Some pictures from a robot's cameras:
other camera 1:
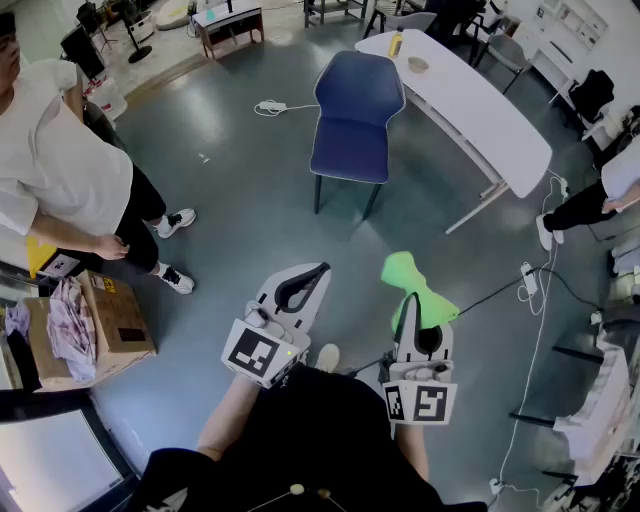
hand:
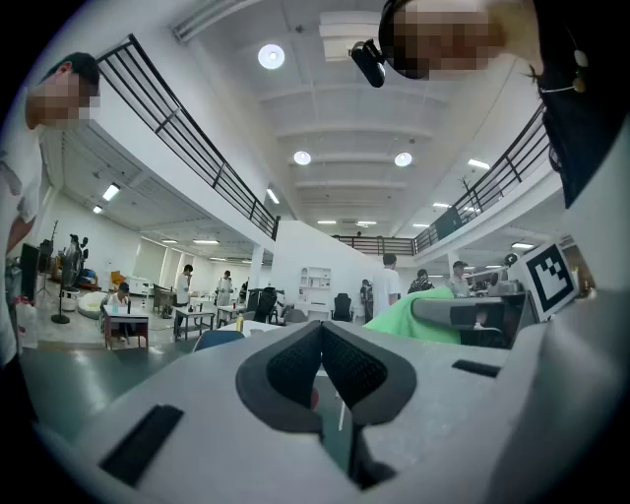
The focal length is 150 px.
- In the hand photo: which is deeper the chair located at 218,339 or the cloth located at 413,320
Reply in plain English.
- My answer is the chair.
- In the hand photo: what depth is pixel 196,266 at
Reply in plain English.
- Roughly 5.79 meters from the viewpoint.
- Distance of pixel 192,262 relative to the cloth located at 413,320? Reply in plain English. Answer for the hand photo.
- They're about 8.23 meters apart.
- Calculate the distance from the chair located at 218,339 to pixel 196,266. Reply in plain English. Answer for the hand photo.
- Just about 7.10 meters.
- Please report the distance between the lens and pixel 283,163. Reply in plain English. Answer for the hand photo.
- It's 5.34 meters away.
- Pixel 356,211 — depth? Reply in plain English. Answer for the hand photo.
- Estimated at 8.43 meters.
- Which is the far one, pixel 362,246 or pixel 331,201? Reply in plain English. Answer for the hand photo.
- I'd go with pixel 331,201.
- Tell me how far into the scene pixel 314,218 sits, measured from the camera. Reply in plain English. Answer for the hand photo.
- I'd estimate 9.49 meters.
